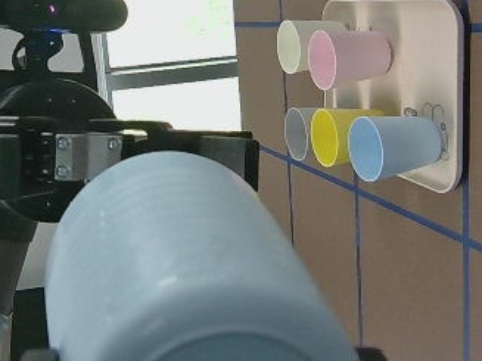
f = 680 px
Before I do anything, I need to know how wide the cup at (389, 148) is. ~6.6 cm
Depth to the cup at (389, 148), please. ~75.8 cm
